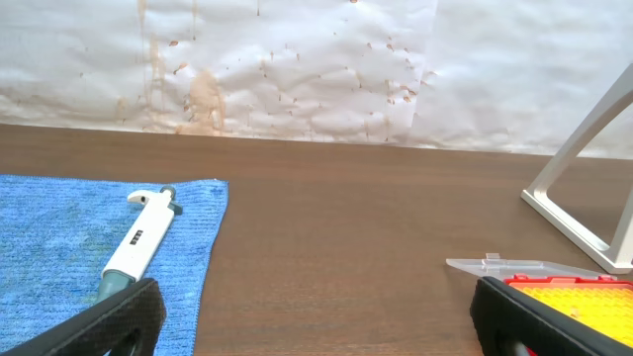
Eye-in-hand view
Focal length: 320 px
How far away from the fingertips is the pipette at pixel (138, 245)?
The gap is 270 mm.
In this picture, the cloth at pixel (59, 237) is left of the gripper or right?
Left!
Which way is the tip box at pixel (554, 287) from the fingertips, left or right, and how far?
Maybe 202 mm right.
Ignoring left-right and up-down, how far ahead of the fingers along the tool axis is the tip box at pixel (554, 287)?
The tip box at pixel (554, 287): 147 mm.
